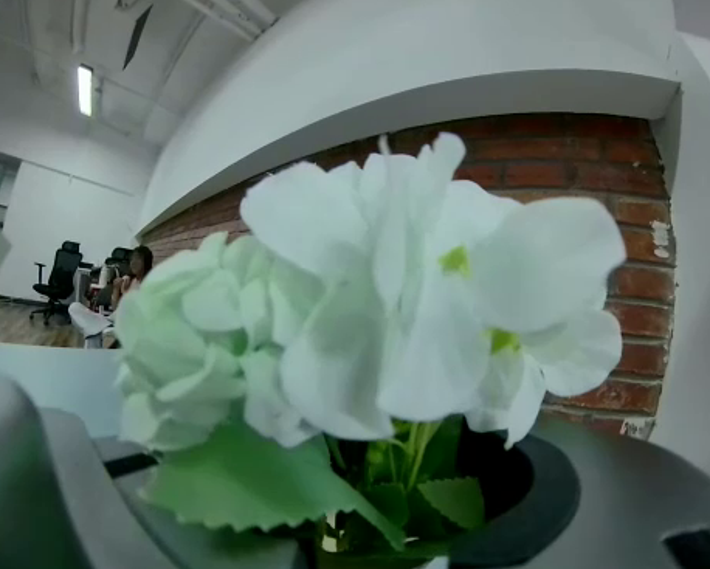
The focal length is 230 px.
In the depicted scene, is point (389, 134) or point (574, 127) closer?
point (574, 127)

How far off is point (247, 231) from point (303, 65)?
1.972ft

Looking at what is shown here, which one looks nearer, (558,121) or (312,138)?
(558,121)

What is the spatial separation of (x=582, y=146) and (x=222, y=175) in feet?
3.63

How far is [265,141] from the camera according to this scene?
0.60 m

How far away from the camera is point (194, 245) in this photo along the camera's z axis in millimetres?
1238

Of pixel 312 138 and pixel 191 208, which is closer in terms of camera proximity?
pixel 312 138

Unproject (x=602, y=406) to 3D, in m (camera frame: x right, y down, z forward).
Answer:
(0.359, 0.194, 0.209)

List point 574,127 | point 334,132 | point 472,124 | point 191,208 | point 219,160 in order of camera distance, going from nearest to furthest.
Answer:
point 574,127 < point 472,124 < point 334,132 < point 219,160 < point 191,208

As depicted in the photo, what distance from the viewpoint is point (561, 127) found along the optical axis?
0.27m

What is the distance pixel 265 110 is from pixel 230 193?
1.528 ft

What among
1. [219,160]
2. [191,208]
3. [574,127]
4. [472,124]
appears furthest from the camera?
[191,208]

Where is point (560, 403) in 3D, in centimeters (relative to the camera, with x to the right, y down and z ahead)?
(30.4, 19.0, 25.2)

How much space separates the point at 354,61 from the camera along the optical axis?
43.8cm

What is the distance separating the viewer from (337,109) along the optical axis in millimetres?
433

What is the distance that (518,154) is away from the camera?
327 millimetres

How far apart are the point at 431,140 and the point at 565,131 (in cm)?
27.2

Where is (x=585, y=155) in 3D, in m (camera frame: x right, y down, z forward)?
(0.387, -0.226, 0.252)

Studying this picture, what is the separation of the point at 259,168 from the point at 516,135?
0.76m

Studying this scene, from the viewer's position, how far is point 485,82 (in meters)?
0.26

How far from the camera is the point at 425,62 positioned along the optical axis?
1.035 ft

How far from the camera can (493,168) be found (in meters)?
0.35

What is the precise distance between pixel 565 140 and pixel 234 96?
1.39 m
